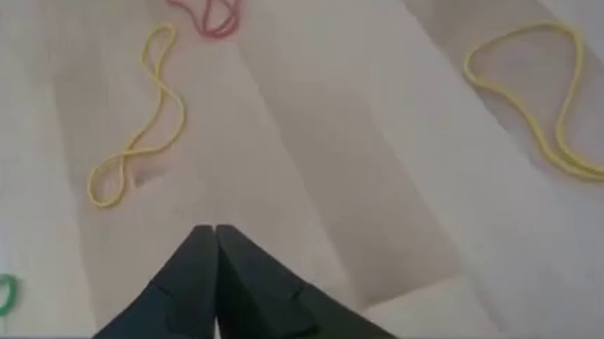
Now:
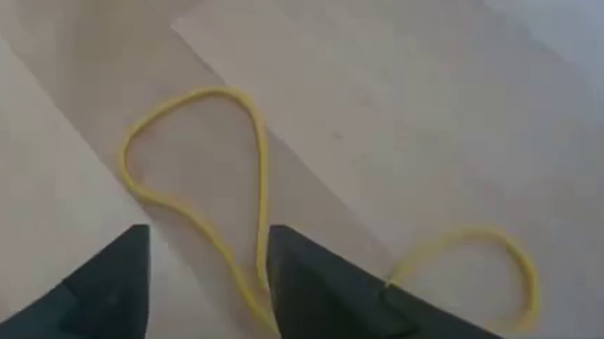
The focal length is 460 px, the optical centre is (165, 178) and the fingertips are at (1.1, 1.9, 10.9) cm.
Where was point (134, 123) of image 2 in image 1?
[480, 43]
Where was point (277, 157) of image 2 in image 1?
[589, 66]
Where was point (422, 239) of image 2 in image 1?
out of view
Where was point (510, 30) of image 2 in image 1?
out of view
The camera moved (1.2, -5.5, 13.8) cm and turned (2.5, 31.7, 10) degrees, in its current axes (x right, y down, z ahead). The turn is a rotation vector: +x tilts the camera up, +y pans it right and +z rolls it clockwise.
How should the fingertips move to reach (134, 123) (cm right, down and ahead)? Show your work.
Match in image 1: (480, 43)
Lens distortion: small
With the camera's turn undone = (480, 43) rotated by (-2.5, -31.7, -10) degrees = (166, 62)
Shift in y = 62 - 123 = -61 px
Pixels from centre = 62 - 178 = -116 px
Depth = (focal length * move down - pixels from centre * move ahead) / shift = (460 * (-5.5) - (-116) * 13.8) / (-61) = (-2530 - (-1600.8)) / (-61) = -929.2 / (-61) = 15.2 cm
Right of the camera = (x - centre x) * depth / focal length = (134 - 165) * 15.2 / 460 = -1.0 cm
Down from the camera = (y - centre y) * depth / focal length = (123 - 178) * 15.2 / 460 = -1.8 cm
From the fingertips = (right, down, depth) - fingertips = (-1.0, -1.8, 15.2) - (1.1, 1.9, 10.9) = (-2.1, -3.7, 4.3) cm
If I closed now, would that point be between the fingertips? no
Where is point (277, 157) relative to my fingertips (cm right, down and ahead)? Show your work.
Match in image 1: (589, 66)
Lens distortion: small
With the camera's turn undone = (589, 66) rotated by (-2.5, -31.7, -10) degrees = (237, 77)
Shift in y = 77 - 157 = -80 px
Pixels from centre = 77 - 178 = -101 px
Depth = (focal length * move down - pixels from centre * move ahead) / shift = (460 * (-5.5) - (-101) * 13.8) / (-80) = (-2530 - (-1393.8)) / (-80) = -1136.2 / (-80) = 14.2 cm
Right of the camera = (x - centre x) * depth / focal length = (277 - 165) * 14.2 / 460 = 3.5 cm
Down from the camera = (y - centre y) * depth / focal length = (157 - 178) * 14.2 / 460 = -0.6 cm
From the fingertips = (right, down, depth) - fingertips = (3.5, -0.6, 14.2) - (1.1, 1.9, 10.9) = (2.4, -2.5, 3.3) cm
If I closed now, would that point be between the fingertips? no
